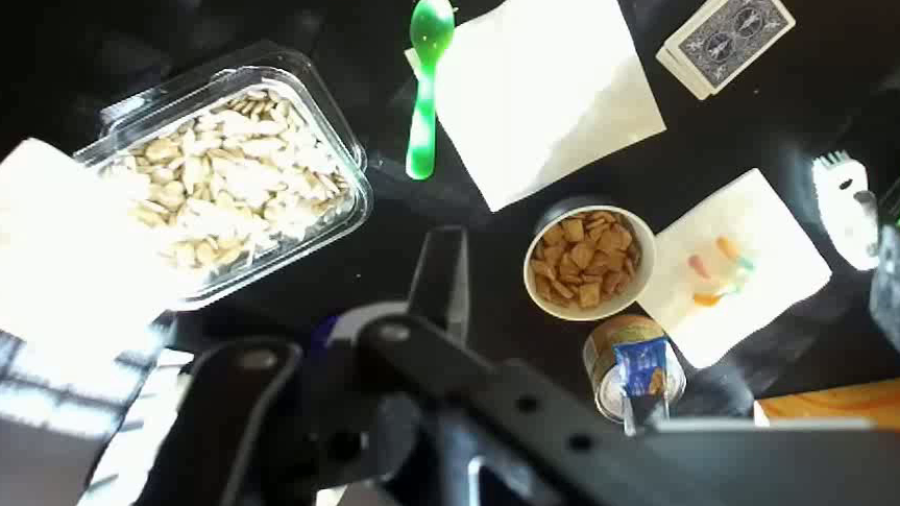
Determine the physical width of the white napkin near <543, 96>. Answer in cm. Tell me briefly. Roughly 16.7 centimetres.
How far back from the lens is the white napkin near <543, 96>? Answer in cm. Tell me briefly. Estimated at 62.3 centimetres.
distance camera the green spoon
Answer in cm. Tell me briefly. 56.9 centimetres, roughly.
